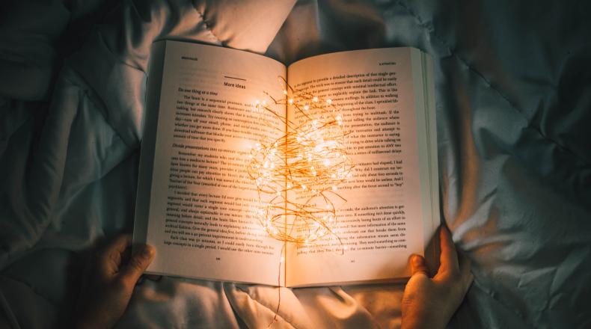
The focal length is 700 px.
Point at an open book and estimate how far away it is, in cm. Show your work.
Pixel: (225, 193)
Edge pixels: (140, 164), (436, 166)
Span in pixels = √((436 − 140)² + (166 − 164)²) = 296 px
True span ≈ 27.0 cm
Distance from the camera = focal length × true span ÷ span in pixels = 700 × 27.0 ÷ 296 = 63.9 cm
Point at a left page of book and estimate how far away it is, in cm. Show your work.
Pixel: (206, 164)
Edge pixels: (203, 45), (208, 278)
Span in pixels = √((208 − 203)² + (278 − 45)²) = 233 px
True span ≈ 21.3 cm
Distance from the camera = focal length × true span ÷ span in pixels = 700 × 21.3 ÷ 233 = 64.0 cm
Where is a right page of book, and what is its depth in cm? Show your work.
Pixel: (378, 167)
Edge pixels: (366, 281), (375, 50)
Span in pixels = √((375 − 366)² + (281 − 50)²) = 231 px
True span ≈ 21.1 cm
Distance from the camera = focal length × true span ÷ span in pixels = 700 × 21.1 ÷ 231 = 63.9 cm
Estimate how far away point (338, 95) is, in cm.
65.1
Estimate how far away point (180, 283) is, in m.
0.626
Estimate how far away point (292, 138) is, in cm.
65.1
